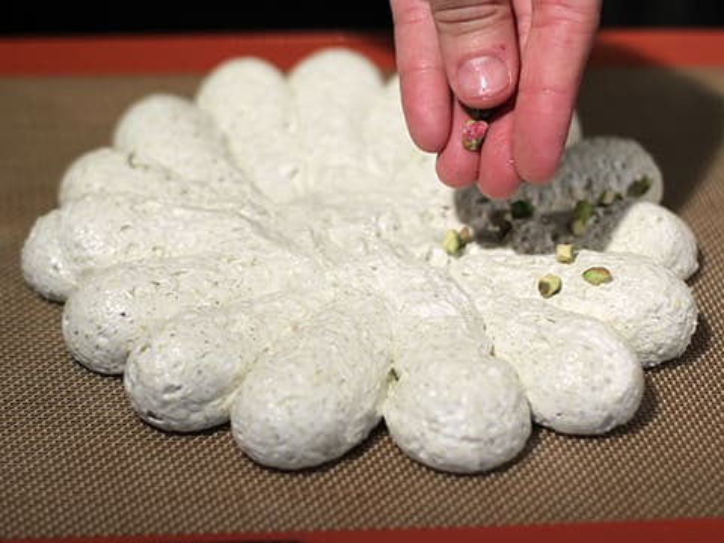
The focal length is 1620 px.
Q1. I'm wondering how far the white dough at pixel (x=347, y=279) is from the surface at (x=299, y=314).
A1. 2.0 centimetres.

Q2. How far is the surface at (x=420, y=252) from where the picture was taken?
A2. 50.9 centimetres.

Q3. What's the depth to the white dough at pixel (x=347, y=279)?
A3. 49.3 centimetres.

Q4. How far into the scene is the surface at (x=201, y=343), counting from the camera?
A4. 46.4 centimetres.

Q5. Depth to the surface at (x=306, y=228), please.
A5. 51.3 centimetres.

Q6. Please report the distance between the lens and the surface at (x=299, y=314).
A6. 48.3 centimetres.

